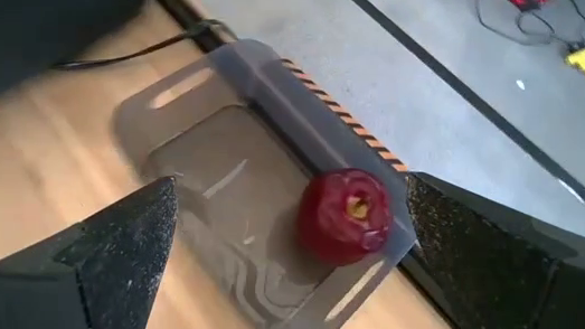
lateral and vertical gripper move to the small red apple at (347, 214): 5.0 centimetres right, 7.6 centimetres down
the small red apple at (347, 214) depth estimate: 23.6 centimetres
